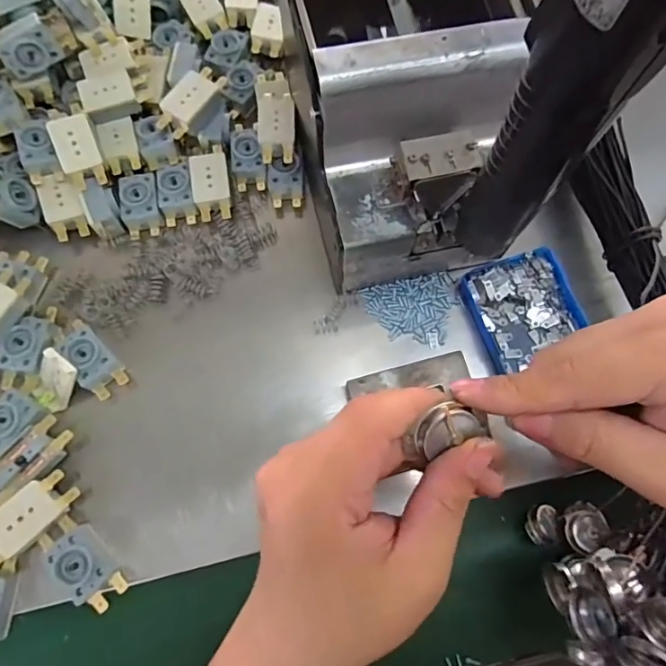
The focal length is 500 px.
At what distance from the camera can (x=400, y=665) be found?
0.323 metres

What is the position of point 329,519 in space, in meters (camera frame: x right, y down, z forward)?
(-0.001, 0.063, 0.170)

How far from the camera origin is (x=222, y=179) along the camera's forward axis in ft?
1.219

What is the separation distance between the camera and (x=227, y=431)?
0.362 m

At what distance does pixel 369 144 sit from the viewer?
12.04 inches

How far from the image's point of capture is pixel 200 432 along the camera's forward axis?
14.09 inches

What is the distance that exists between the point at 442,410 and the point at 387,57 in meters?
0.181

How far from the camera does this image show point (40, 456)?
12.64 inches

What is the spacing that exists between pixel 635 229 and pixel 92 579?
40.3cm

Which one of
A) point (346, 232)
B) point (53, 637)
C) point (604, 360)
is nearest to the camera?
point (604, 360)

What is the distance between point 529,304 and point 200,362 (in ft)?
0.794

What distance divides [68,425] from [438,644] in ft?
0.934

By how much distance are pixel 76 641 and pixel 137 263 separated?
25.4 centimetres

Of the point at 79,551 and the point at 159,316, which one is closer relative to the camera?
the point at 79,551

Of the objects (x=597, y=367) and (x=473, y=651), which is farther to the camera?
(x=473, y=651)

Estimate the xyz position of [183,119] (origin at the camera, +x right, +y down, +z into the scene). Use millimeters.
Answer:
(-106, -152, 360)

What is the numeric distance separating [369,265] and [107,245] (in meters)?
0.200

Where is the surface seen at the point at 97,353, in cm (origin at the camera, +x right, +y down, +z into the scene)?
(-15.5, 1.3, 33.6)

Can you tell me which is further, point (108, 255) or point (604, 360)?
point (108, 255)

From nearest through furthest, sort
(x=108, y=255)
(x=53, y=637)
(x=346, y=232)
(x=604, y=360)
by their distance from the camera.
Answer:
(x=604, y=360) < (x=346, y=232) < (x=53, y=637) < (x=108, y=255)

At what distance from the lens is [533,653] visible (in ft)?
1.063

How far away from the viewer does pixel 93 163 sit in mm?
361

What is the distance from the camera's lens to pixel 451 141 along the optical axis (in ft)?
0.916
